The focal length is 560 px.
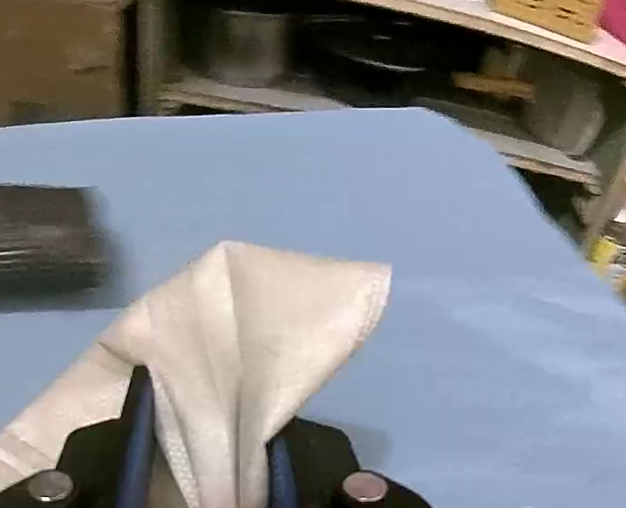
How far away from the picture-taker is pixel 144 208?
12.72 inches

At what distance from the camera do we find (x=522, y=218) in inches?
15.51

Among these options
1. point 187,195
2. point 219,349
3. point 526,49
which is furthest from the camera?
point 526,49

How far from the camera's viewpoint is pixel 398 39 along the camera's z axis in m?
0.80

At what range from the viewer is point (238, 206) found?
0.34 m

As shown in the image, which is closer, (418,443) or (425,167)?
(418,443)

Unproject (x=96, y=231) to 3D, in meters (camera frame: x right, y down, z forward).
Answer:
(-0.098, -0.010, 0.242)

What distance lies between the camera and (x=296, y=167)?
0.39 metres

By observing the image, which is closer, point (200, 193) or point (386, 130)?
point (200, 193)

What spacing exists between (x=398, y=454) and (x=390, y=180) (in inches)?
8.47

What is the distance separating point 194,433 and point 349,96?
2.507ft

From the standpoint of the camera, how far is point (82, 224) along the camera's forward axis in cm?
24.0

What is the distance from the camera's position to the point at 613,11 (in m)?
0.95

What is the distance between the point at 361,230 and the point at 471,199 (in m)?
0.10

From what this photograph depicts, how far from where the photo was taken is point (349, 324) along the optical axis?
0.12 m

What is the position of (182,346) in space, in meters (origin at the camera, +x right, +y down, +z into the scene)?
(-0.026, 0.019, 0.111)

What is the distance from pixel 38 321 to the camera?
243 millimetres

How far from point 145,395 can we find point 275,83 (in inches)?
30.96

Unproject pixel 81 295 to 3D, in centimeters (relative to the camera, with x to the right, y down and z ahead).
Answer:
(-11.4, 2.1, 26.2)

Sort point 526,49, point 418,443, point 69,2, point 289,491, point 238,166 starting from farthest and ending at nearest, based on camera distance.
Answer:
point 526,49
point 69,2
point 238,166
point 418,443
point 289,491

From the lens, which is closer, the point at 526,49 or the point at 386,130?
the point at 386,130

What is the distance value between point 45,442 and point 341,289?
73mm

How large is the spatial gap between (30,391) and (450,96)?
0.80m
